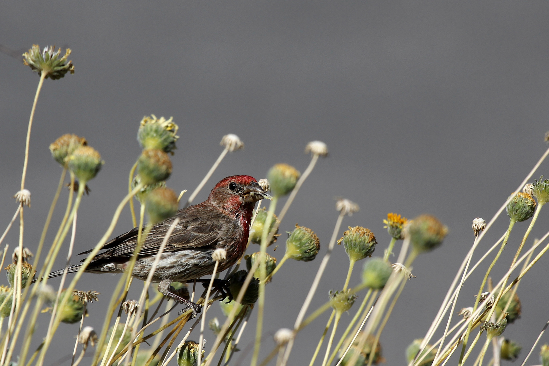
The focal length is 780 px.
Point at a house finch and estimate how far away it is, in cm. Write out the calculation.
Location: (187, 238)
Edges: (48, 276), (269, 197)
Apparent size = sqrt((269 - 48)^2 + (276 - 197)^2) = 235 px
Physical size ≈ 14.7 cm
Depth = focal length * physical size / apparent size = 780 * 14.7 / 235 = 48.8 cm
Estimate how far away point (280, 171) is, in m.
0.328
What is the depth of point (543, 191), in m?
0.378
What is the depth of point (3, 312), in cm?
35.0
